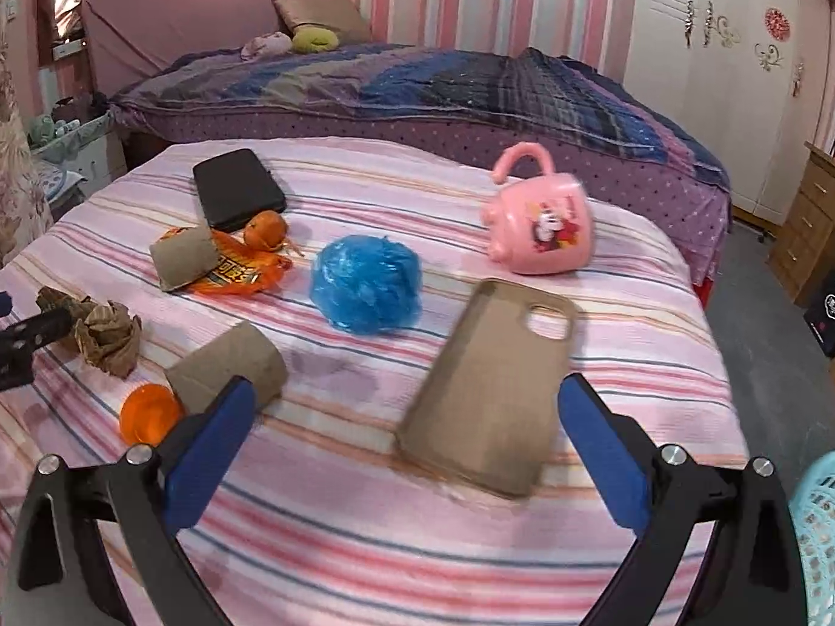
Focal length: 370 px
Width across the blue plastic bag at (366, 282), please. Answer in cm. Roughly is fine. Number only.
7
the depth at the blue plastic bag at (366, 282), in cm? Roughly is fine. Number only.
21
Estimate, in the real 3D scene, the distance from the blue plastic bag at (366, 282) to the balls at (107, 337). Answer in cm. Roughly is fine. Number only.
17
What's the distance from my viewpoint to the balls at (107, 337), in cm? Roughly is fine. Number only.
17
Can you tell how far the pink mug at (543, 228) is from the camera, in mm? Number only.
247
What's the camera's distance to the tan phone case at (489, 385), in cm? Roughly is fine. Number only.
20
